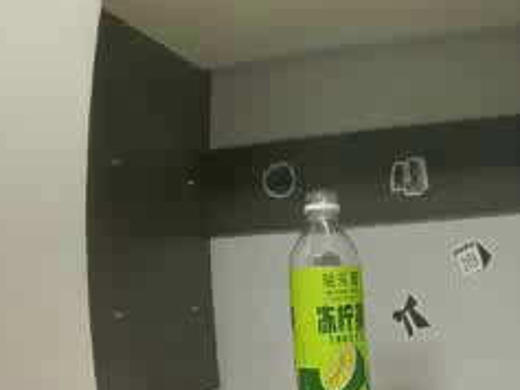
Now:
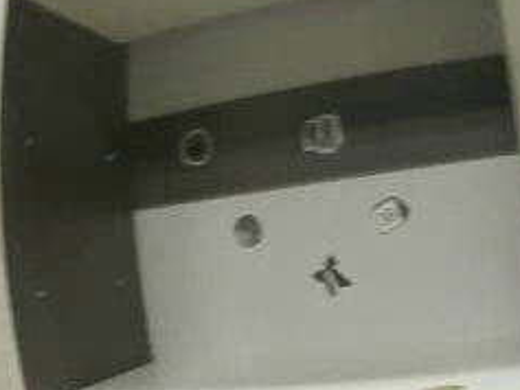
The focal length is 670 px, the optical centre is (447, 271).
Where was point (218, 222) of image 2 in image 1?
[298, 256]
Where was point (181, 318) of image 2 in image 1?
[254, 348]
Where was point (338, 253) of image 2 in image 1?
[418, 294]
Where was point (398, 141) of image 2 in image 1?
[483, 188]
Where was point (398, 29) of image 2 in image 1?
[487, 78]
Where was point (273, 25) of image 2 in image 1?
[362, 65]
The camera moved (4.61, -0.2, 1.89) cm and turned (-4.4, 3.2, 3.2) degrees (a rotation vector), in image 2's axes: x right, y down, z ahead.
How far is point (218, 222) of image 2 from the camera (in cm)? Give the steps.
Same point in image 1: (298, 256)
Lens distortion: too large to triangulate
Depth by eye ≈ 77.3 cm
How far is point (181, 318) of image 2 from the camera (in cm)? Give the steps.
Same point in image 1: (254, 348)
Lens distortion: too large to triangulate
Depth by eye ≈ 79.4 cm
